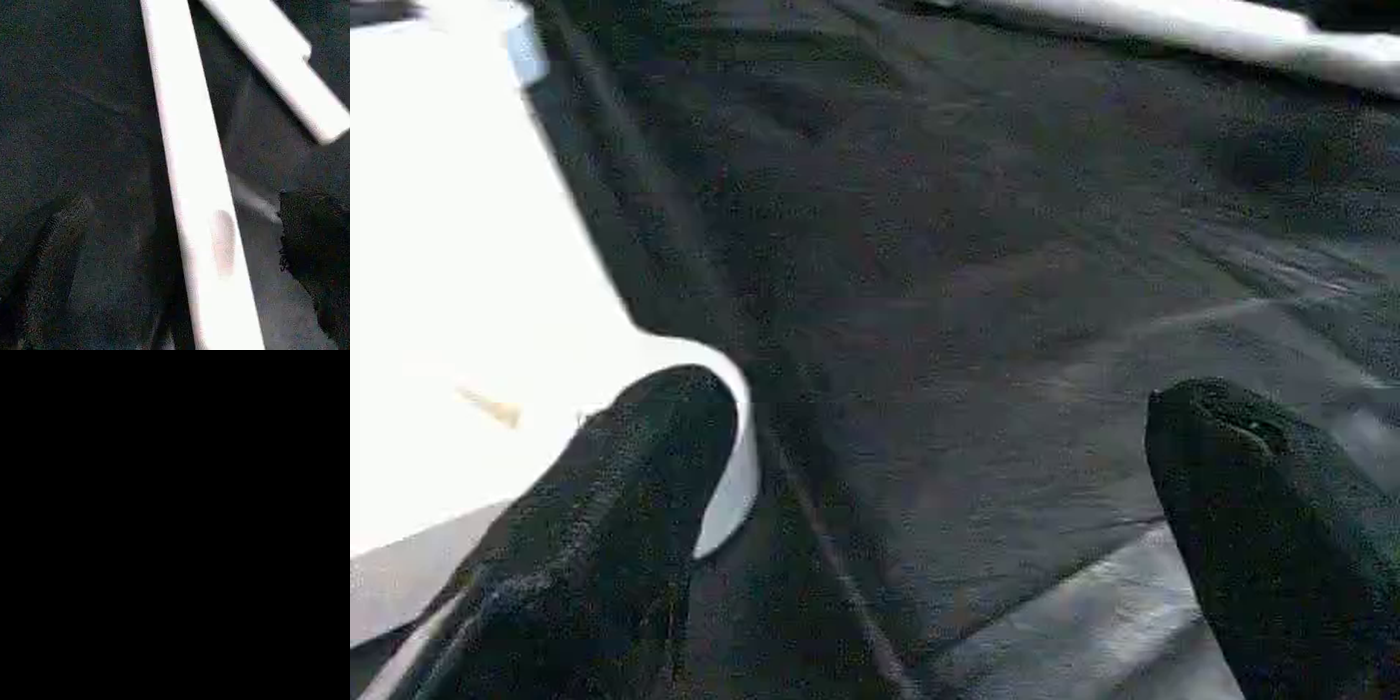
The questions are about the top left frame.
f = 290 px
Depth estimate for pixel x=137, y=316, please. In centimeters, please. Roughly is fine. 13 centimeters.
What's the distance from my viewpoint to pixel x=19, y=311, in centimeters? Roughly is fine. 6 centimeters.
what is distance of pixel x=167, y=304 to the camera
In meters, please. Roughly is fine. 0.14 meters.
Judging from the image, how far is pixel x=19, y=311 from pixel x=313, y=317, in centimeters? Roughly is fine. 15 centimeters.
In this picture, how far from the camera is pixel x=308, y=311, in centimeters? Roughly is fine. 15 centimeters.
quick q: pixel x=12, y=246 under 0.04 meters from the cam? No.
